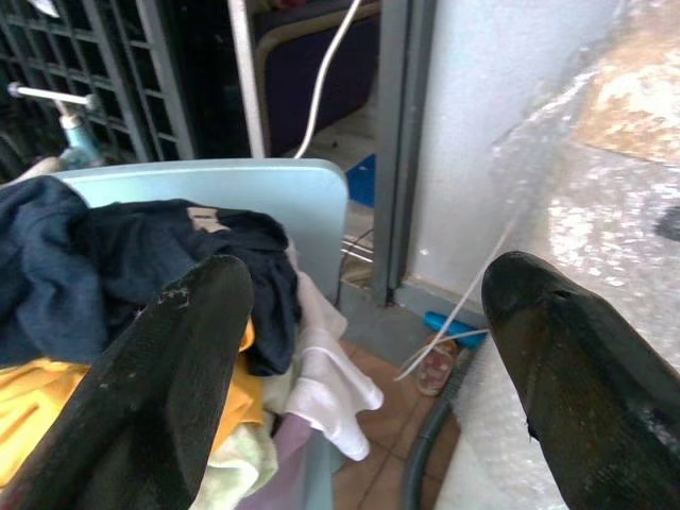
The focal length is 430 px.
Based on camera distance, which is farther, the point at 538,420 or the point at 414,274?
the point at 414,274

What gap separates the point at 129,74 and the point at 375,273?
78.9cm

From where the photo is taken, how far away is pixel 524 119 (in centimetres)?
24.6

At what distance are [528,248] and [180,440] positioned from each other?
24.7cm

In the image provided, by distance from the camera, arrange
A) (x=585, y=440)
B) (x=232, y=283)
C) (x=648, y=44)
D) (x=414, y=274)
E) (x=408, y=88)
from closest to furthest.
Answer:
(x=585, y=440) → (x=232, y=283) → (x=648, y=44) → (x=408, y=88) → (x=414, y=274)

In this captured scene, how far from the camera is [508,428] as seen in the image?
323mm

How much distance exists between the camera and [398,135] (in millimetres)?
825

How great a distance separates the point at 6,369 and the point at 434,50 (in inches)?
29.07

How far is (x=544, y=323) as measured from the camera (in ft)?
0.251

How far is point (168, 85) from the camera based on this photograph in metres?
1.064

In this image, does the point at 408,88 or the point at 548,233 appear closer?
the point at 548,233

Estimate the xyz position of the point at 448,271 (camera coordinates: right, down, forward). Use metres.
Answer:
(0.227, 0.045, 0.958)

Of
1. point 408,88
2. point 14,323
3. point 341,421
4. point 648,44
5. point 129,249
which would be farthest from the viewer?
point 408,88

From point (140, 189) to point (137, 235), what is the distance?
0.659ft

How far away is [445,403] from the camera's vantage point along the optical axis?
865mm

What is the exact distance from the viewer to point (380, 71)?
0.774 m

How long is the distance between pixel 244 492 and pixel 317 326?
0.149 metres

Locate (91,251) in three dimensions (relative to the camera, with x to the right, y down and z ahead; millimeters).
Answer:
(-151, 0, 256)

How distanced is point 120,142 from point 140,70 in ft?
0.945

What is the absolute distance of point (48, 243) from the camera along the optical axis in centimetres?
23.8

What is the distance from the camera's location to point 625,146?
0.675 feet

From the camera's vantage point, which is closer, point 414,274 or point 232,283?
point 232,283

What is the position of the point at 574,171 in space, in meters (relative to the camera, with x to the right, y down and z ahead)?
(0.119, -0.041, 0.226)
